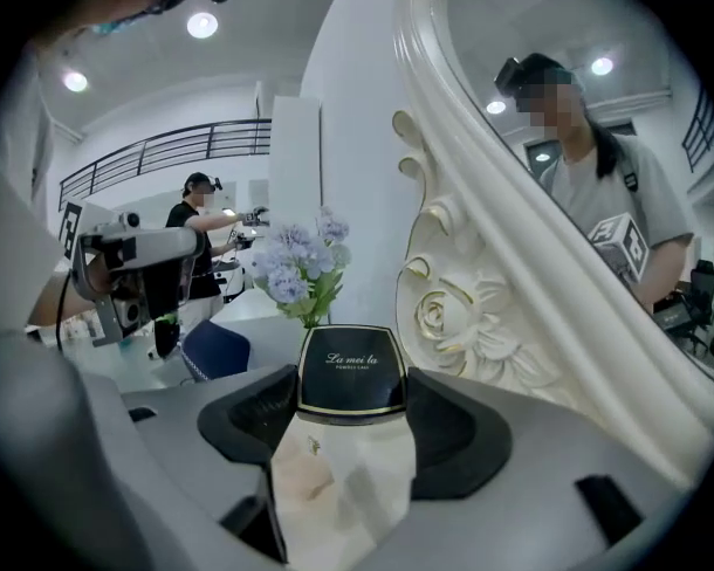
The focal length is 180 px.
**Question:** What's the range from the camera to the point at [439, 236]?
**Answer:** 15.8 centimetres.

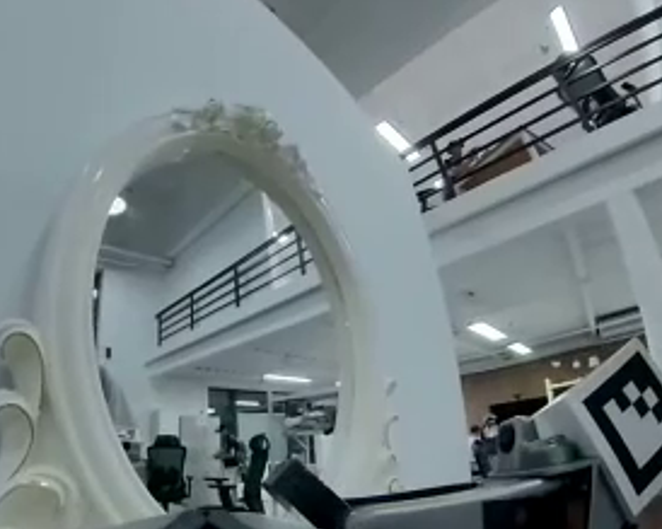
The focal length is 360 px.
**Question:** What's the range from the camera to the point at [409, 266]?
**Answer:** 106.7 centimetres.

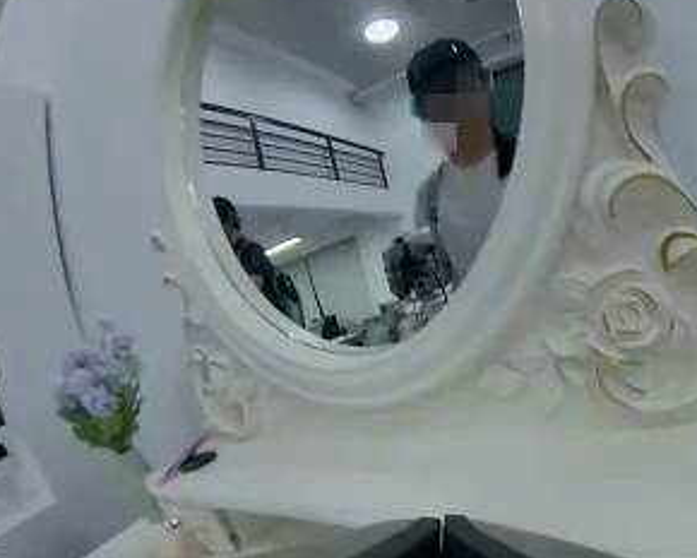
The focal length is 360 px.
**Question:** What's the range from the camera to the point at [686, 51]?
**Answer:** 16.8 centimetres.

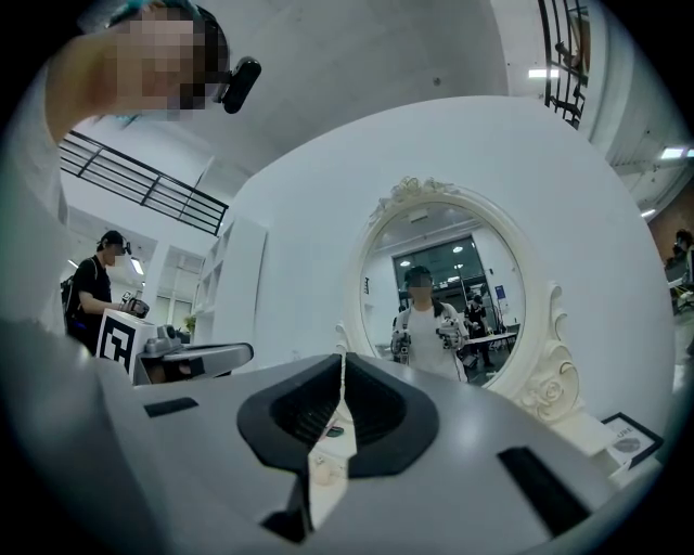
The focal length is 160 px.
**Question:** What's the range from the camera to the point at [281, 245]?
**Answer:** 95.5 centimetres.

